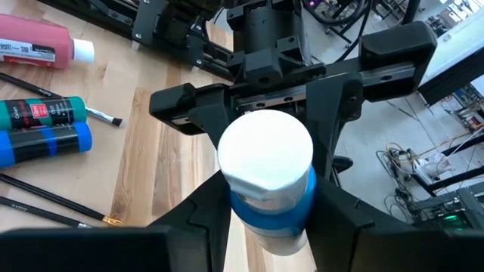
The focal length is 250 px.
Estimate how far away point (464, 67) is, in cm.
421.7
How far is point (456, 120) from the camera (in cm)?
441.2
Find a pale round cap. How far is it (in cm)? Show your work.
Position in the image: (83, 45)
Opposite edges: (83, 40), (83, 61)
Apparent size = 61 - 40 = 21 px
Actual size ≈ 2.6 cm
Distance = focal length × actual size / apparent size = 250 × 2.6 / 21 = 31.0 cm
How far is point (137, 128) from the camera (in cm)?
33.3
